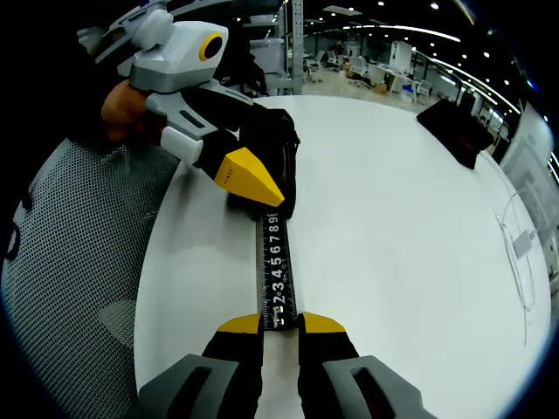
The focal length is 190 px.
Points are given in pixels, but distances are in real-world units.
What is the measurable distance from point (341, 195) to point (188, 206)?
0.17m

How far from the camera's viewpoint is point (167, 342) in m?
0.11

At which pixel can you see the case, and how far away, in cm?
[272, 158], 14.4 cm

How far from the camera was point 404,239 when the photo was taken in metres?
0.16

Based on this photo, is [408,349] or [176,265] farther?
[176,265]

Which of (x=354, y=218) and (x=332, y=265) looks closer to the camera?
(x=332, y=265)

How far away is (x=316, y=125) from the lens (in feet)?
0.95

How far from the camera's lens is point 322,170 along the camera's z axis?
217 mm

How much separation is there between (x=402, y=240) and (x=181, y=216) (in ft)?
0.78

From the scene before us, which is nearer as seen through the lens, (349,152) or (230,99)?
(230,99)

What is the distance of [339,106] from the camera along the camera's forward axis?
0.36m

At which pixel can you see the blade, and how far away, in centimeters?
(275,265), 13.2 centimeters

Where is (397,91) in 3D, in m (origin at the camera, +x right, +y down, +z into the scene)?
(2.581, -2.935, 2.731)

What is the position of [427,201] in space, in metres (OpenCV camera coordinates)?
(0.197, -0.029, 0.193)

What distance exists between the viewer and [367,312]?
124 millimetres

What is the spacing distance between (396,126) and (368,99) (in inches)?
119.63

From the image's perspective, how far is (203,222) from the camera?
17.9 cm

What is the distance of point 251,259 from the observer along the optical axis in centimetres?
15.5

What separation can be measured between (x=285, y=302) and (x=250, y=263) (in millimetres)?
52
